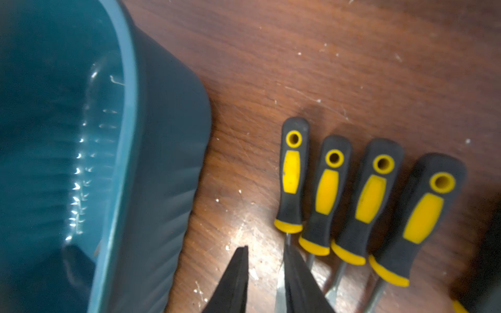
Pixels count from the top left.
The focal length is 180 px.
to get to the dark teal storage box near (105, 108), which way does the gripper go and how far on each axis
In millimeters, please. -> left by 153 mm / up by 52 mm / forward by 109 mm
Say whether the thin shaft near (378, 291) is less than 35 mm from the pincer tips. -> no
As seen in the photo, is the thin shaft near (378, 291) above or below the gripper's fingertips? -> below
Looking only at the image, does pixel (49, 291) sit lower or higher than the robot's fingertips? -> lower
